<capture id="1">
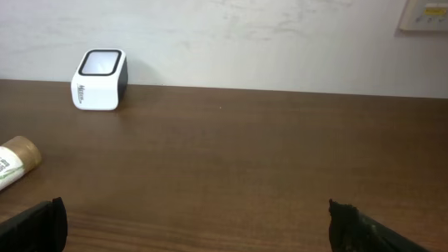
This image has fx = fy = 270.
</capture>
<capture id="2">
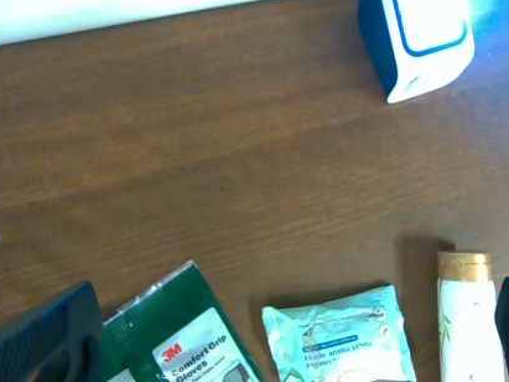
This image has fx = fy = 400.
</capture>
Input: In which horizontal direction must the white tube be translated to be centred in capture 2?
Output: Left.
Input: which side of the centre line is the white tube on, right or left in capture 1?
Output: Left.
